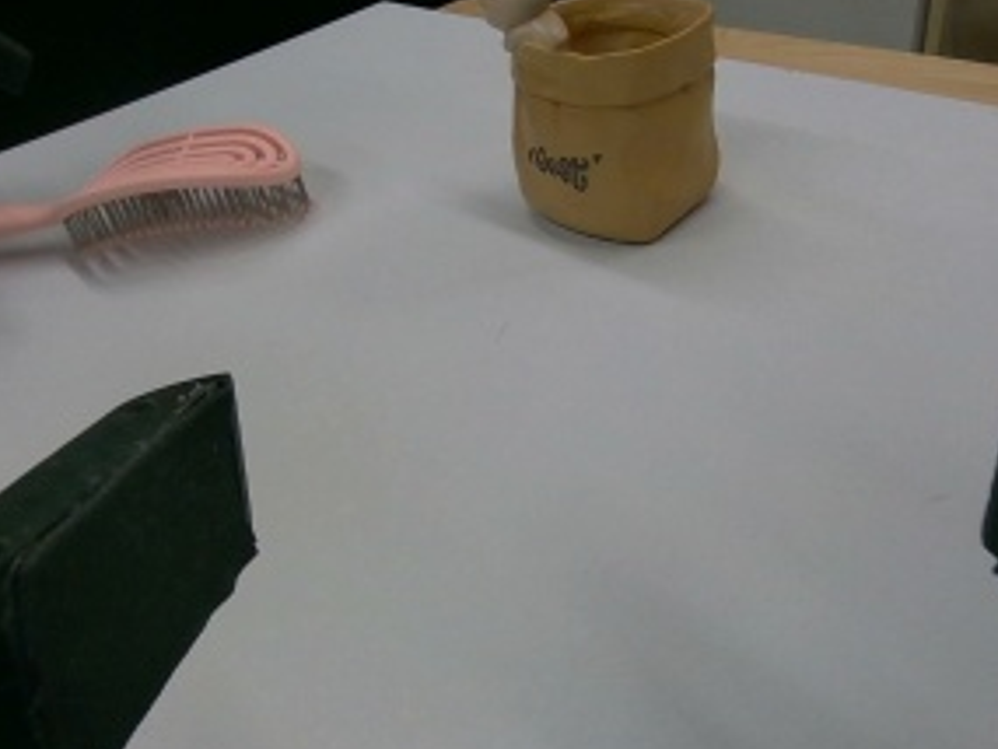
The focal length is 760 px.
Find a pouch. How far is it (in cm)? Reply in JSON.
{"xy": [611, 117], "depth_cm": 27.0}
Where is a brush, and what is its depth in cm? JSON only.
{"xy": [155, 183], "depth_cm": 35.8}
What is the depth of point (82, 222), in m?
0.375
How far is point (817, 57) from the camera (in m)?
0.466
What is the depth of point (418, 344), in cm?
27.6
